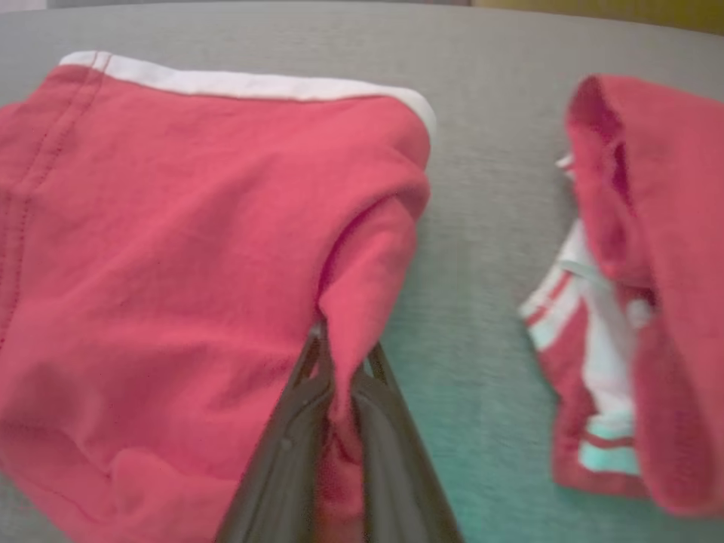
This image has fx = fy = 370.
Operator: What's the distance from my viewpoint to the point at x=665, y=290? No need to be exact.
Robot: Maybe 11cm.
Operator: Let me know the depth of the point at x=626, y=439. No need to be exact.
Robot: The point at x=626, y=439 sits about 12cm away.
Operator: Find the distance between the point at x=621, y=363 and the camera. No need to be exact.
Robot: The depth is 13cm.
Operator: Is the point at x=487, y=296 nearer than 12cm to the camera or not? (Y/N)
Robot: N
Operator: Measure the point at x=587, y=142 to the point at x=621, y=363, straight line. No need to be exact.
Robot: I get 10cm.
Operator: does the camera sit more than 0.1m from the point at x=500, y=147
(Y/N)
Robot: Y
